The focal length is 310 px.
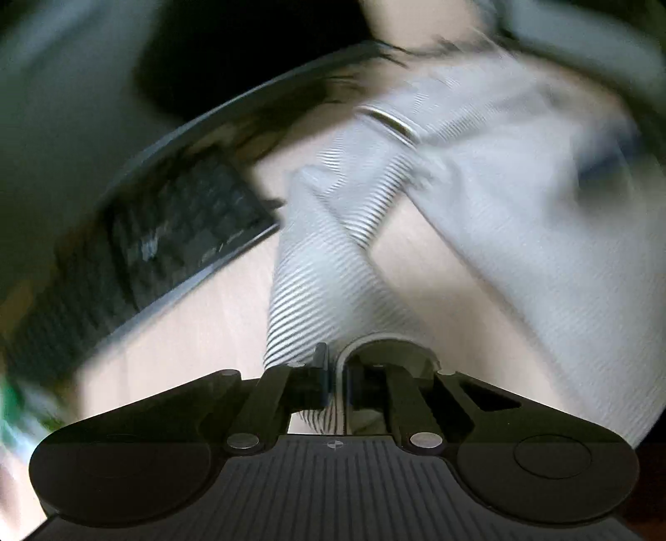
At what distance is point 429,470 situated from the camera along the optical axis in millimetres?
49

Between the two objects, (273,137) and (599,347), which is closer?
(599,347)

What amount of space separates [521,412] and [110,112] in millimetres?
320

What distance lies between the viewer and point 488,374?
14.6 cm

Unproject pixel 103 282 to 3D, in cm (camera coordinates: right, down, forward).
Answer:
(-21.1, 1.0, 22.3)

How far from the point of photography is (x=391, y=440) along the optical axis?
2.38 inches

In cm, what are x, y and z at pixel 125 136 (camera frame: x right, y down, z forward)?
(-18.4, -11.7, 20.7)

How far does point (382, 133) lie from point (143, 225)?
24.0cm

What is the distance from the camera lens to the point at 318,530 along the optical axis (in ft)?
0.117

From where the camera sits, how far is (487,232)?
0.648 feet

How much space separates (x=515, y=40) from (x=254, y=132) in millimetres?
492

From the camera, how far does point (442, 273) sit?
0.191 m

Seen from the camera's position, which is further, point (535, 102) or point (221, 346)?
point (535, 102)

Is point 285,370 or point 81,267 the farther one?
point 81,267

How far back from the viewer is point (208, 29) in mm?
183

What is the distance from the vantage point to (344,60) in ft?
0.800

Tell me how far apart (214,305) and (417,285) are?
145 millimetres
